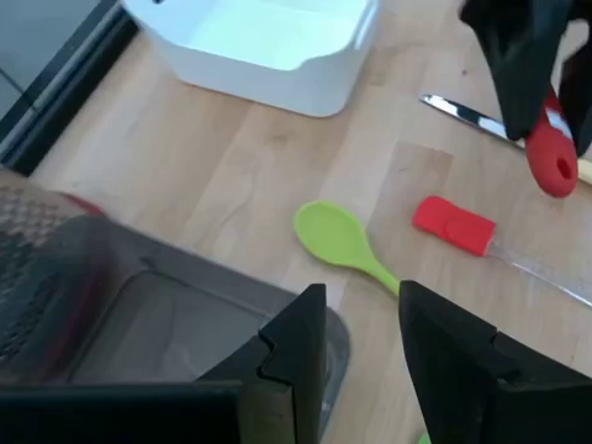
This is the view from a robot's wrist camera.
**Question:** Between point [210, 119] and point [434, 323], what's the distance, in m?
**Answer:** 0.334

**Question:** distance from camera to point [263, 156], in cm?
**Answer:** 34.9

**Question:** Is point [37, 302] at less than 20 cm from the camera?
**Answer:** No.

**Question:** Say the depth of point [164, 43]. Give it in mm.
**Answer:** 344

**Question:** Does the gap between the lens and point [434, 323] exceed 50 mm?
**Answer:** Yes.

